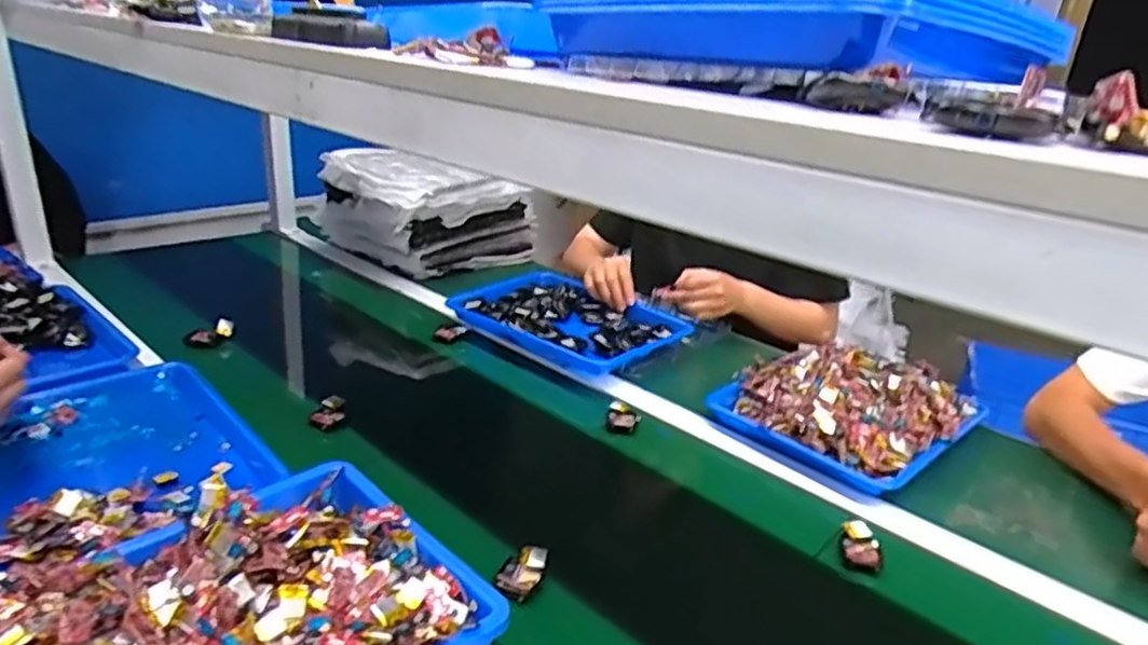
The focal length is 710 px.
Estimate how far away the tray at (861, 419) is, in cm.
91.6
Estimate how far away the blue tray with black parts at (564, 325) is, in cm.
110.5
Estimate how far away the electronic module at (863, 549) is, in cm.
68.5
